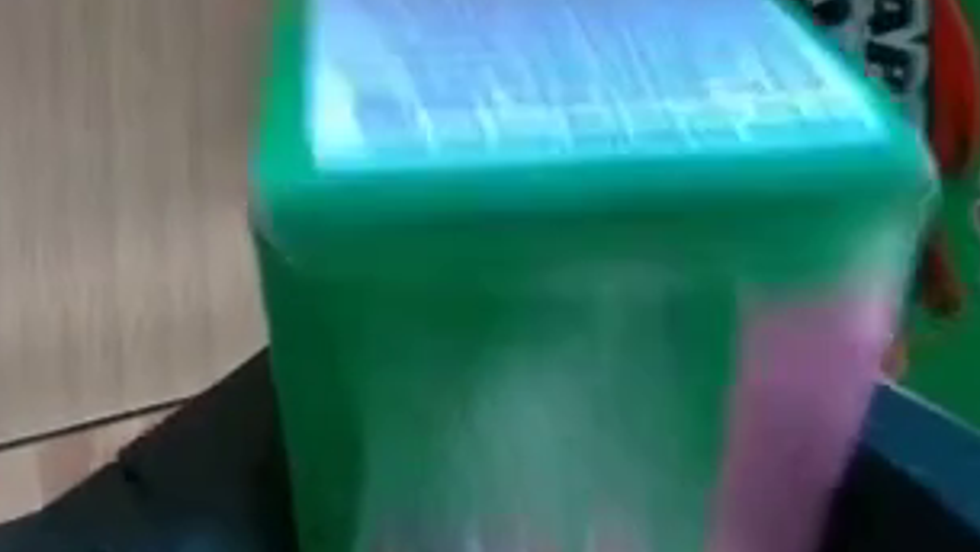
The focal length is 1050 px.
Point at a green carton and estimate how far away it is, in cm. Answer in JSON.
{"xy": [589, 261], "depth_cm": 5.8}
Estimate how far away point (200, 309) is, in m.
0.194
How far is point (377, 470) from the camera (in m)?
0.064
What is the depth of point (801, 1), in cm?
14.7
